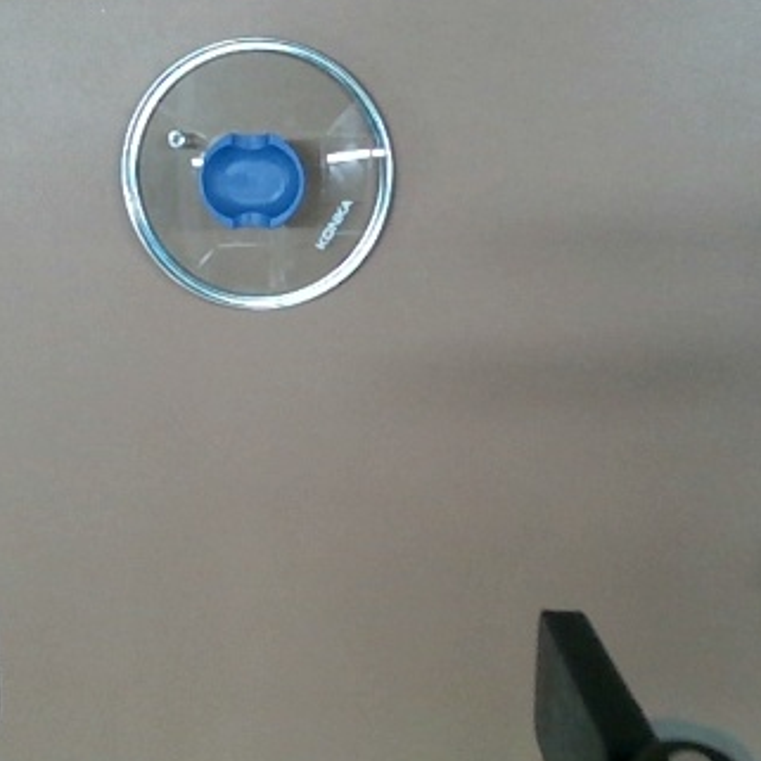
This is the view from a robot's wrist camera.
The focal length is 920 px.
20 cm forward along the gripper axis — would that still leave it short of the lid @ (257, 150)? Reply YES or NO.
YES

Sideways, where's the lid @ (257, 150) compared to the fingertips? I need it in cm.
Approximately 3.0 cm left.

